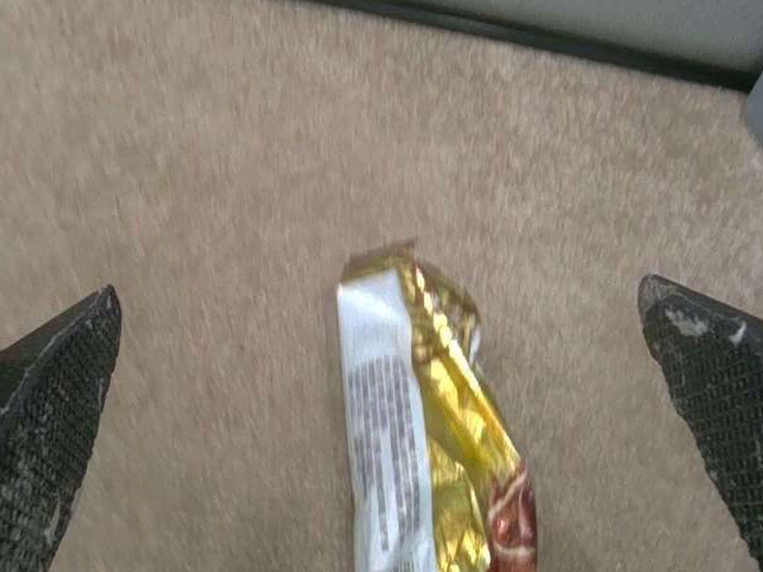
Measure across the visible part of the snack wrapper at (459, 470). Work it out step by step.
Actual size ≈ 6.1 cm
Edge pixels: (352, 477), (524, 466)
Size in the image = sqrt((524 - 352)^2 + (477 - 466)^2) = 172 px
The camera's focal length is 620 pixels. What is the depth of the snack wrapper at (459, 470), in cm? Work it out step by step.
Distance = focal length * actual size / size in the image = 620 * 6.1 / 172 = 22.0 cm
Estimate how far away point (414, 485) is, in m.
0.216
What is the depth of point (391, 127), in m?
0.358
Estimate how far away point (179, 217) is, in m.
0.296
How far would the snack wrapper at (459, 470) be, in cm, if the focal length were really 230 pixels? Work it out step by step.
Distance = focal length * actual size / size in the image = 230 * 6.1 / 172 = 8.2 cm
